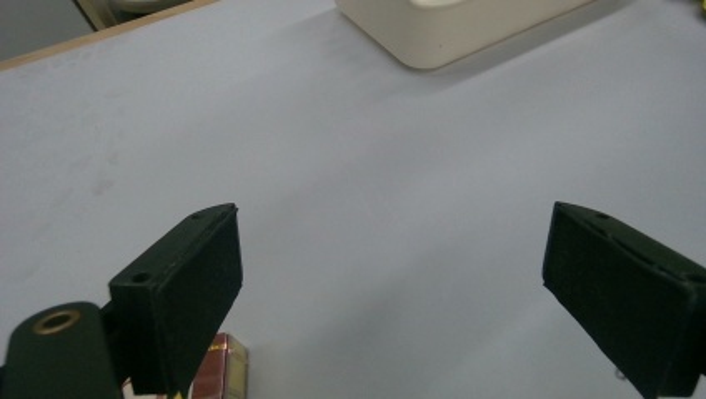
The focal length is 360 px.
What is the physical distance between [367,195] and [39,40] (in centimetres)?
133.3

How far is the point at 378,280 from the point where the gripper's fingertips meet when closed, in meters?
0.054

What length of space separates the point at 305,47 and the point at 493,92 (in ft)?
0.469

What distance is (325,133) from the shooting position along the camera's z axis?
0.709ft

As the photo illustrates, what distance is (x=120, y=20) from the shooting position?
1580 mm

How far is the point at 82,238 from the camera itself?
0.605ft

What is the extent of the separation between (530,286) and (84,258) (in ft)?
0.686

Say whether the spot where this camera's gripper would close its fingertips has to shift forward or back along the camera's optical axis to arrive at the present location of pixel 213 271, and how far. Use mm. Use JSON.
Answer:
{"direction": "back", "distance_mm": 31}

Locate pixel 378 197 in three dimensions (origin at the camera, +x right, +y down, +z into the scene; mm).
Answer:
(14, -1, 185)

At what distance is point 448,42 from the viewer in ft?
0.733

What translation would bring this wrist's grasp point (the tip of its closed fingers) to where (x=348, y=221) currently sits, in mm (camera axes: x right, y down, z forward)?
(-12, 5, 65)

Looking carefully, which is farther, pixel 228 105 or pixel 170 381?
pixel 228 105

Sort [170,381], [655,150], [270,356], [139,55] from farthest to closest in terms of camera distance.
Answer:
[139,55], [655,150], [270,356], [170,381]

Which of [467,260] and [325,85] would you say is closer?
[467,260]

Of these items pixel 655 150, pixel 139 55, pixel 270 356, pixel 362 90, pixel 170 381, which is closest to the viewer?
pixel 170 381

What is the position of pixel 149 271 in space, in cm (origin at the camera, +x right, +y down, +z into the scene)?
(-3.7, 1.3, 6.5)

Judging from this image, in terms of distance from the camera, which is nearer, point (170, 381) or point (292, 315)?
point (170, 381)

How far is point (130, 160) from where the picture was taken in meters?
0.217

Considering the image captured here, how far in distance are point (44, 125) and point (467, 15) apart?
286mm

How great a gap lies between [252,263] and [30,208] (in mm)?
139

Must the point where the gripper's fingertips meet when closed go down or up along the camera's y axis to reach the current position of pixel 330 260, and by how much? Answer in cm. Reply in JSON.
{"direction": "down", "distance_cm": 2.2}

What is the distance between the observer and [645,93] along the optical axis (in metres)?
0.215

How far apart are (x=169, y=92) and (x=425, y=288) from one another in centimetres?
22.3

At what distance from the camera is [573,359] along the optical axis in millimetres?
132

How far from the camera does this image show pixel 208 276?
0.080 meters

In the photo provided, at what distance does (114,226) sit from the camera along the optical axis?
0.614 feet

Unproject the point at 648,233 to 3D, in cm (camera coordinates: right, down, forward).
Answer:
(13.3, 1.6, 16.1)
